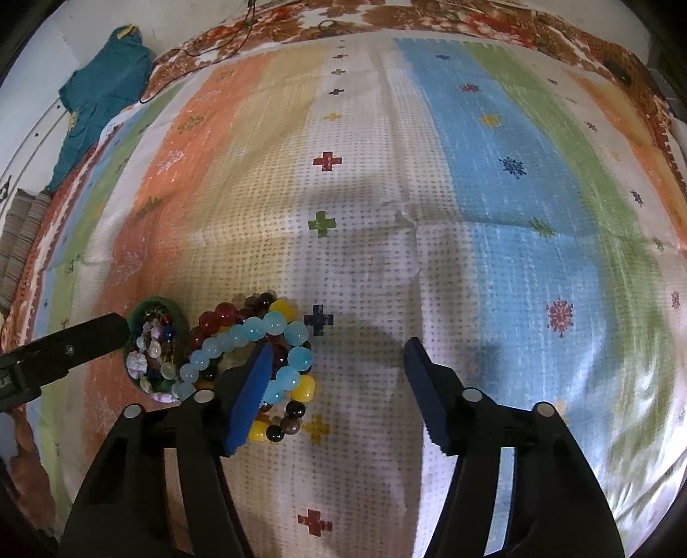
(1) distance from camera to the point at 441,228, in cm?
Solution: Depth: 14.0 centimeters.
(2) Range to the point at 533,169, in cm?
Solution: Around 15.4 centimeters.
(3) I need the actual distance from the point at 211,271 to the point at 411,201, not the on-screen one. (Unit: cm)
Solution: It comes to 13.8 centimeters.
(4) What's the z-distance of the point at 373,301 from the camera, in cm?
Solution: Approximately 13.5 centimeters.
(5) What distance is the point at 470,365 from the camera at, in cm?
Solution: Its depth is about 11.5 centimeters.
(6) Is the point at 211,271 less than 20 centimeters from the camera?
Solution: Yes.
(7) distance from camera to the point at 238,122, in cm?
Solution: 22.9 centimeters or so.
